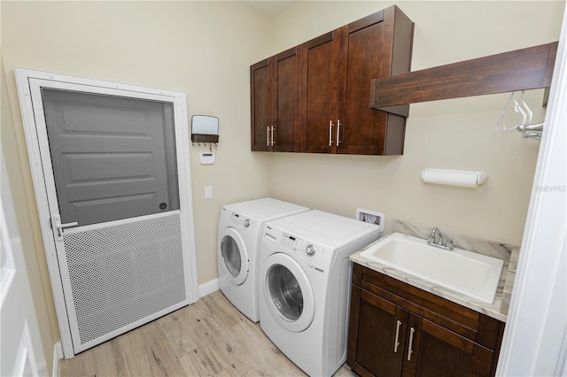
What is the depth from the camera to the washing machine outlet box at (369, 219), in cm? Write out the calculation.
Edge pixels: (355, 210), (384, 224)
Physical span across the line of sight: about 25.6 cm
Span in the image = sqrt((384 - 355)^2 + (224 - 210)^2) = 32 px
Focal length: about 250 px
Depth = focal length * physical span / span in the image = 250 * 25.6 / 32 = 200.0 cm
